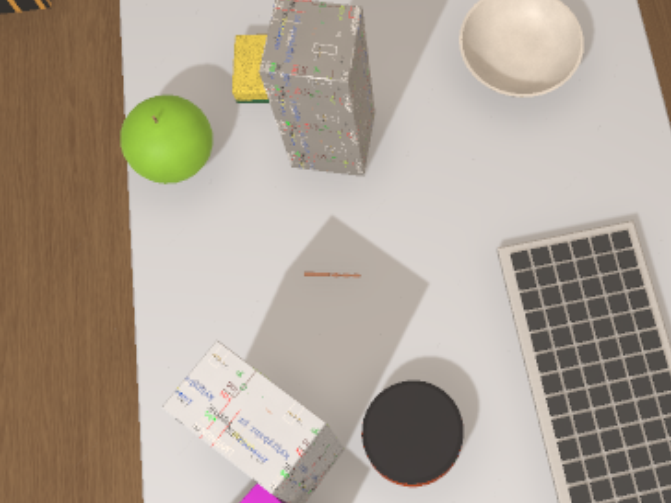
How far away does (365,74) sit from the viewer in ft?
2.807

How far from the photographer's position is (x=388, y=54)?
0.980 m

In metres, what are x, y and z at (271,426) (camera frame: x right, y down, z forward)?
(-0.044, 0.122, 0.717)

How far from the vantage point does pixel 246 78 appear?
958 mm

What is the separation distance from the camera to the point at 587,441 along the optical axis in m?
0.832

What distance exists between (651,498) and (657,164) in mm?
310

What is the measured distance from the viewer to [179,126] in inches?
35.27

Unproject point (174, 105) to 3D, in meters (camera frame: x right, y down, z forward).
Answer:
(-0.143, -0.131, 0.904)

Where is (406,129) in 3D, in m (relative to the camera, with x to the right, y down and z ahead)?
(0.068, -0.118, 0.953)

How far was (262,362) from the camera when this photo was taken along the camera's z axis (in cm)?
89.7

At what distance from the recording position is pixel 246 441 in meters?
0.715

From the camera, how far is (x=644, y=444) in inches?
32.63

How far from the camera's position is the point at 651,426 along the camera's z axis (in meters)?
0.830
